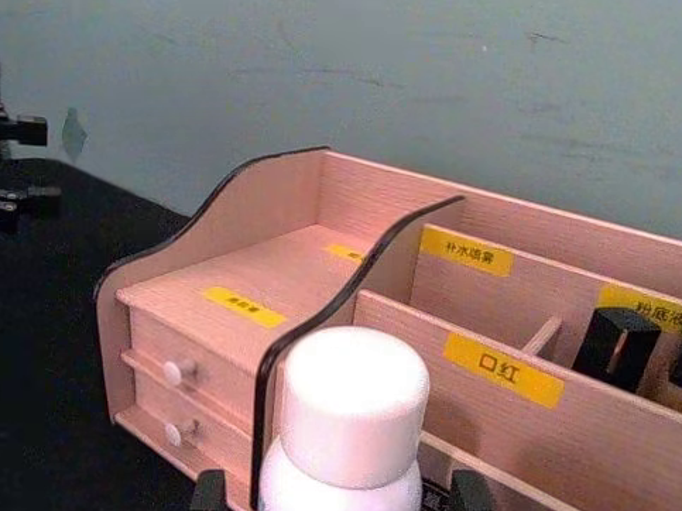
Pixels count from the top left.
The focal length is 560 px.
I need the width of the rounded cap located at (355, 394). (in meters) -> about 0.033 meters
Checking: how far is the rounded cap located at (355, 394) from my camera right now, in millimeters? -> about 124 millimeters
